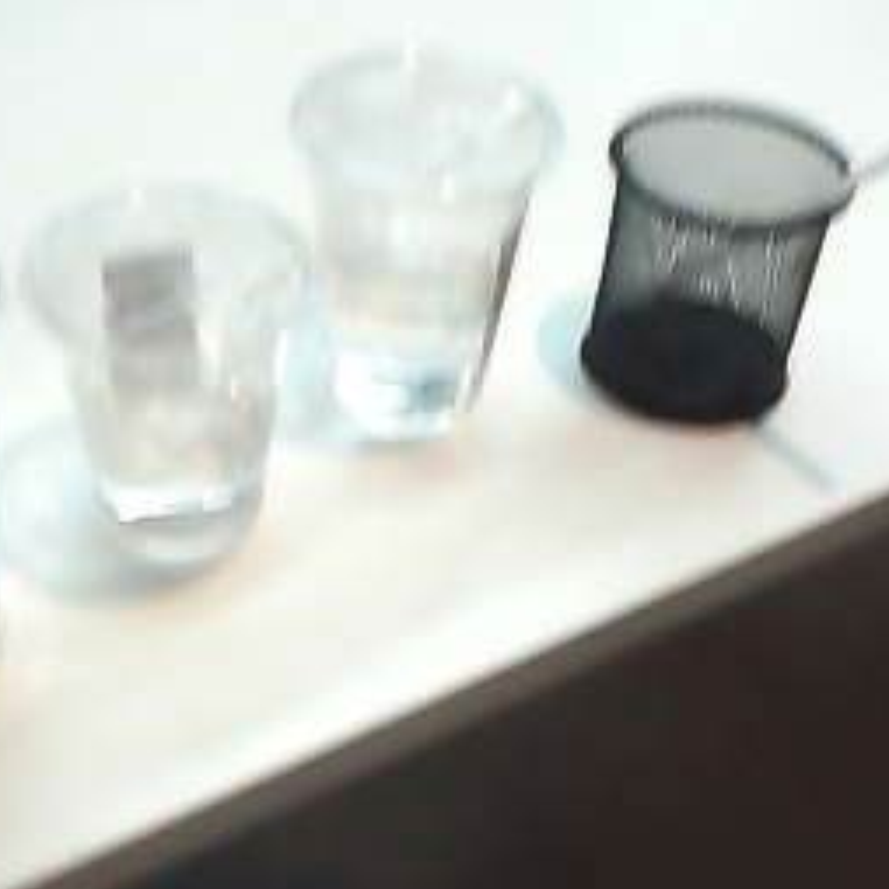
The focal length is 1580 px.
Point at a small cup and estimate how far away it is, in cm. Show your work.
Pixel: (169, 285)
Endpoints: (136, 191), (254, 513)
Span in pixels = √((254 − 136)² + (513 − 191)²) = 343 px
Real span ≈ 11.5 cm
Distance from the camera = focal length × real span ÷ span in pixels = 1580 × 11.5 ÷ 343 = 53.0 cm
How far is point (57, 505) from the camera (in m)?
0.573
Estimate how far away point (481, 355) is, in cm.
60.1
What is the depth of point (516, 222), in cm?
55.9
